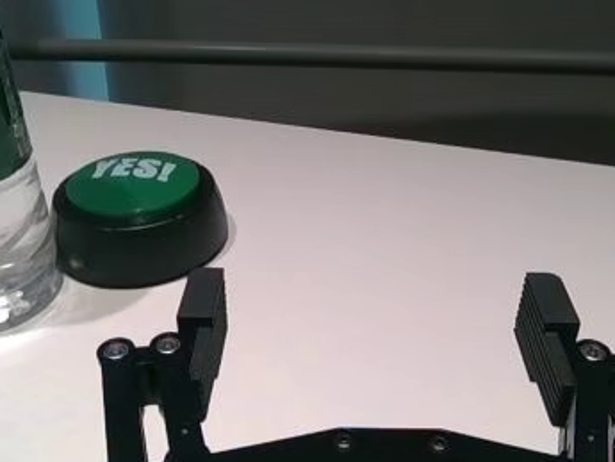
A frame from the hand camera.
- Need to know the nearer one: the surface at <450, 24> or the low green button seen at <139, 216>.
- The low green button seen at <139, 216>
- Need the closer of the surface at <400, 115> and the surface at <562, 239> to the camera.
- The surface at <562, 239>
- Looking at this photo, what's the depth of the surface at <375, 445>?
- Approx. 113 millimeters
- Can you tell how far the surface at <476, 291> is from the camera?
- Approx. 319 millimeters
